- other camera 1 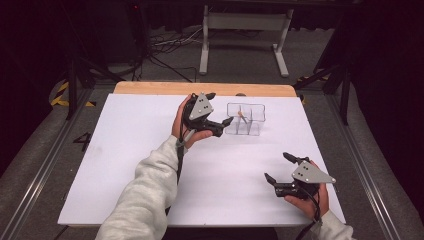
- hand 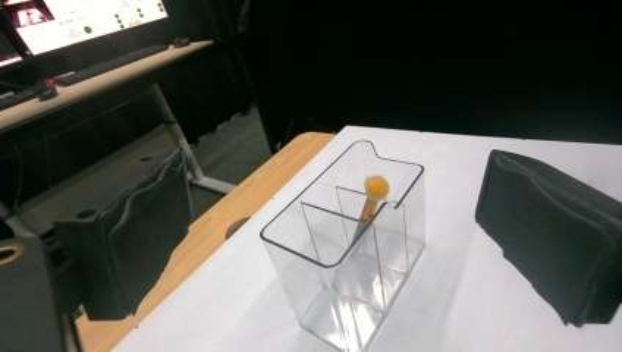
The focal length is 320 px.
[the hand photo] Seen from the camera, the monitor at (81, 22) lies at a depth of 131.1 centimetres.
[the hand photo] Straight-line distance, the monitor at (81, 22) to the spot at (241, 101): 127.2 centimetres.
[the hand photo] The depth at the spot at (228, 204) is 46.0 centimetres.
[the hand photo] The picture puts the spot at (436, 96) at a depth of 101.3 centimetres.
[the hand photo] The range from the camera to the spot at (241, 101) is 251.6 centimetres.
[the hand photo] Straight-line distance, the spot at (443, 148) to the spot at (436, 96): 67.1 centimetres.
